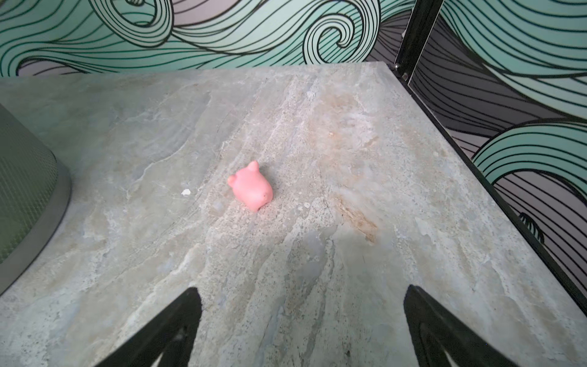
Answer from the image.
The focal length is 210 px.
In this image, the depth of the little pink pig is roughly 18.6 centimetres.
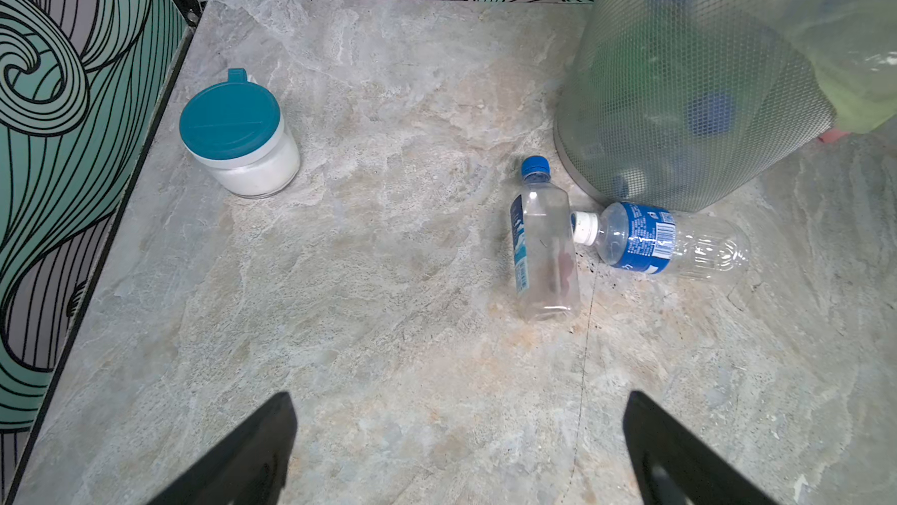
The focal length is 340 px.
In this image, the depth of the bin located at (691, 70) is roughly 24.8 centimetres.
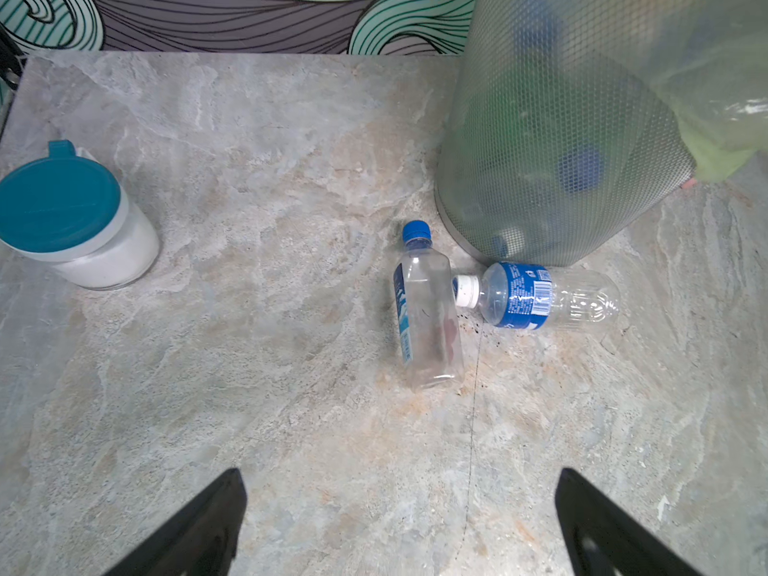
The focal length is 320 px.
In this image, the depth of the teal-lidded white cup located at (71, 220) is roughly 25.1 centimetres.
